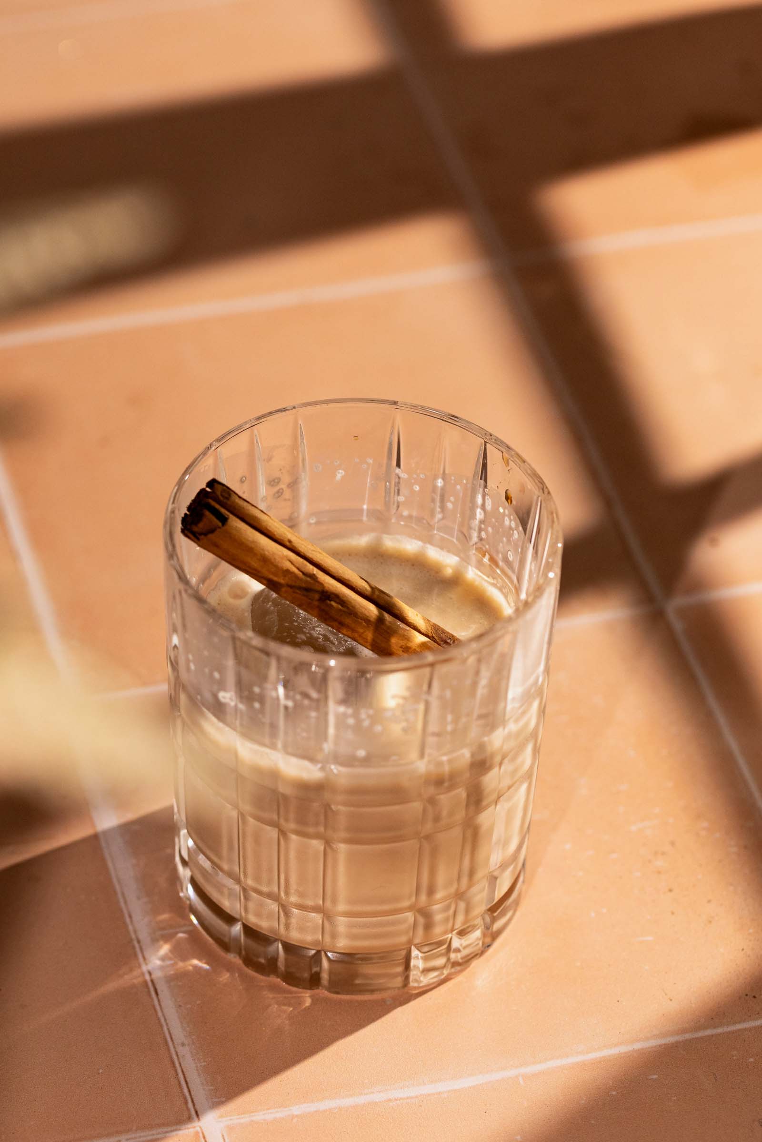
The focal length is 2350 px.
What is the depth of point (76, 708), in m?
0.590
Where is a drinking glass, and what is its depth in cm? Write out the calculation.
Position in the image: (361, 743)
Edge pixels: (338, 989), (388, 404)
Apparent size = sqrt((388 - 338)^2 + (989 - 404)^2) = 587 px
Real size ≈ 12.8 cm
Distance from the camera = focal length * real size / apparent size = 2350 * 12.8 / 587 = 51.2 cm
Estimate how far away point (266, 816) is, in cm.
50.3
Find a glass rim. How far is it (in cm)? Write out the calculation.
Position in the image: (376, 660)
Edge pixels: (164, 537), (557, 561)
Apparent size = sqrt((557 - 164)^2 + (561 - 537)^2) = 394 px
Real size ≈ 7.9 cm
Distance from the camera = focal length * real size / apparent size = 2350 * 7.9 / 394 = 47.1 cm
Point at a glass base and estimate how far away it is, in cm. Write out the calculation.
Position in the image: (347, 965)
Edge pixels: (200, 928), (477, 955)
Apparent size = sqrt((477 - 200)^2 + (955 - 928)^2) = 278 px
Real size ≈ 6.3 cm
Distance from the camera = focal length * real size / apparent size = 2350 * 6.3 / 278 = 53.3 cm
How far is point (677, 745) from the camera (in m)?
0.586
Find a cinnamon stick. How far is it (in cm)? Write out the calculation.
Position in the image: (306, 574)
Edge pixels: (190, 505), (434, 649)
Apparent size = sqrt((434 - 190)^2 + (649 - 505)^2) = 283 px
Real size ≈ 5.9 cm
Distance from the camera = focal length * real size / apparent size = 2350 * 5.9 / 283 = 49.0 cm
